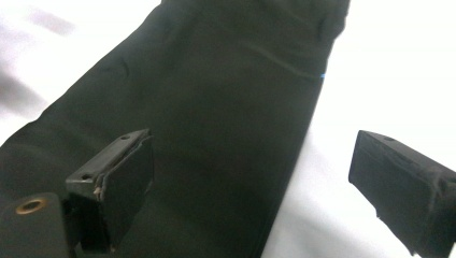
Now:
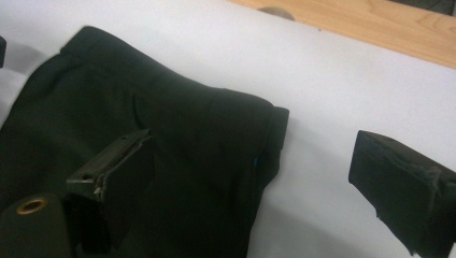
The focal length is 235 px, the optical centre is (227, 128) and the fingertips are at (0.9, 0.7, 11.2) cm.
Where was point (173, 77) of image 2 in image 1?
out of view
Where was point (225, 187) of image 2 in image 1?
[312, 29]
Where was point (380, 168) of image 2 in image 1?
out of view
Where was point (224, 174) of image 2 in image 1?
[314, 20]
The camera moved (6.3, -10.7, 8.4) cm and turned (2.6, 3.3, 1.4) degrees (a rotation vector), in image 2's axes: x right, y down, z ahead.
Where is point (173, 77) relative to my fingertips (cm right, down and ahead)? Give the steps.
In image 1: out of view, so can't triangulate
Depth ≈ 16.1 cm
Right of the camera = (x - centre x) × depth / focal length = (173 - 227) × 16.1 / 235 = -3.7 cm
Down from the camera = (y - centre y) × depth / focal length = (77 - 128) × 16.1 / 235 = -3.5 cm
From the fingertips = (right, down, depth) - fingertips = (-3.7, -3.5, 16.1) - (0.9, 0.7, 11.2) = (-4.6, -4.2, 4.9) cm
Between the fingers? no
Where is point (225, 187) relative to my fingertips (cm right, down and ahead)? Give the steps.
In image 1: (312, 29)
Lens distortion: small
Without the rotation = (312, 29) rotated by (-2.6, -3.3, -1.4) degrees = (293, 41)
Shift in y = 41 - 187 = -146 px
Pixels from centre = 41 - 128 = -87 px
Depth = (focal length × move down - pixels from centre × move ahead) / shift = (235 × (-10.7) - (-87) × 8.4) / (-146) = (-2514.5 - (-730.8)) / (-146) = -1783.7 / (-146) = 12.2 cm
Right of the camera = (x - centre x) × depth / focal length = (225 - 227) × 12.2 / 235 = -0.1 cm
Down from the camera = (y - centre y) × depth / focal length = (187 - 128) × 12.2 / 235 = 3.1 cm
From the fingertips = (right, down, depth) - fingertips = (-0.1, 3.1, 12.2) - (0.9, 0.7, 11.2) = (-1.0, 2.4, 1.0) cm
Between the fingers? no
